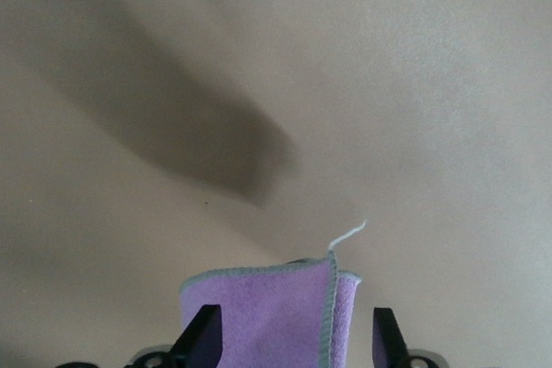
### Move the end effector until it points at the towel at pixel (288, 312) — how far in each direction, sideways and vertical?
5 millimetres to the left, then 4 millimetres up

### camera to the towel at pixel (288, 312) distance pls
182 millimetres

